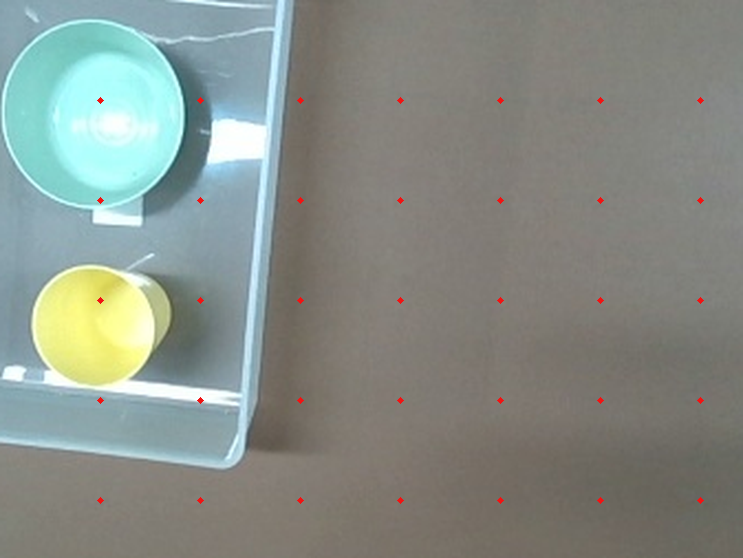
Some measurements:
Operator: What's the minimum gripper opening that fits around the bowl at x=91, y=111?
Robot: roughly 12.1 cm
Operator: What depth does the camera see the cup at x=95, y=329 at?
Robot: roughly 57.4 cm
